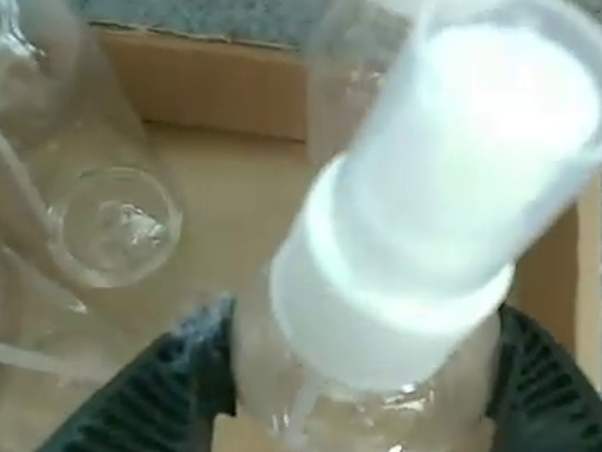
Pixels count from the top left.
Pixel (210, 98) is how far from pixel (25, 176)?
[1] 13.5 centimetres
[2] 6.7 centimetres
[2] 6.7 centimetres

What distance separates pixel (65, 336) from the camera?
[1] 20.5 centimetres
[2] 14.2 centimetres
[2] 14.2 centimetres

Measure pixel (65, 336) to pixel (0, 248), straight line.
[1] 1.3 centimetres
[2] 2.9 centimetres
[3] 1.9 centimetres
[4] 4.4 centimetres
[2] 2.9 centimetres

Please report the distance between the lens and pixel (259, 204).
[1] 29.3 centimetres
[2] 20.4 centimetres
[3] 42.0 centimetres
[4] 14.2 centimetres
[2] 20.4 centimetres

Could you estimate how far pixel (41, 165) is from the camera?
[1] 6.6 centimetres
[2] 1.4 centimetres
[3] 3.1 centimetres
[4] 14.0 centimetres
[4] 14.0 centimetres

Is pixel (409, 316) farther from the camera than pixel (25, 176), or is it the other way around?
[1] pixel (25, 176)
[2] pixel (409, 316)
[1] pixel (25, 176)

